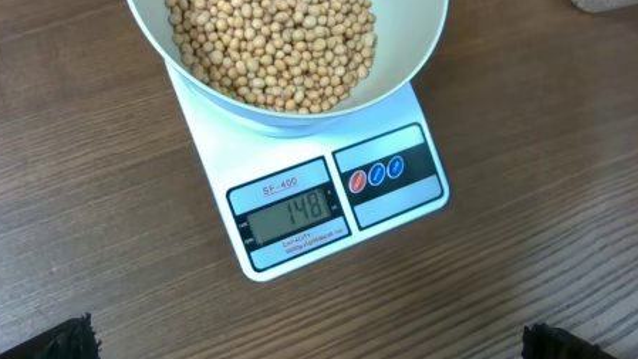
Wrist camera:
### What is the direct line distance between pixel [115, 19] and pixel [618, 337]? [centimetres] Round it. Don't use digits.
Forty-three centimetres.

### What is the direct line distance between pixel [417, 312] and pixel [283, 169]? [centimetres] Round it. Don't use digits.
Fourteen centimetres.

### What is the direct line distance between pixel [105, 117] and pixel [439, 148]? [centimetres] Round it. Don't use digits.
Twenty-three centimetres.

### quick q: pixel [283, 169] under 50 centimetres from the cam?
Yes.

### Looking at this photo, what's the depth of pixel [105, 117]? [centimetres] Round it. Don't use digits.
Thirty centimetres.

